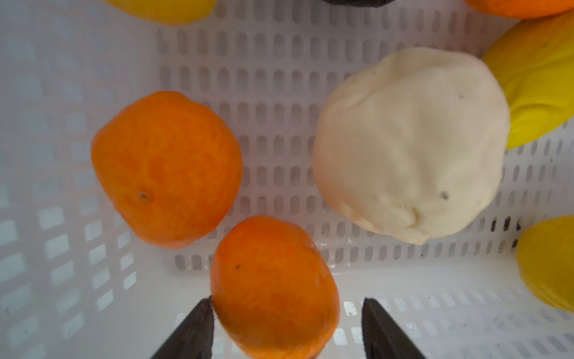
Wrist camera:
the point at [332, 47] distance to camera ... 126 mm
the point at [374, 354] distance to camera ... 84 mm
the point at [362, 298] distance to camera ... 160 mm
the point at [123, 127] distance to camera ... 83 mm
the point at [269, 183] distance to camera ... 137 mm
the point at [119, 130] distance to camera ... 82 mm
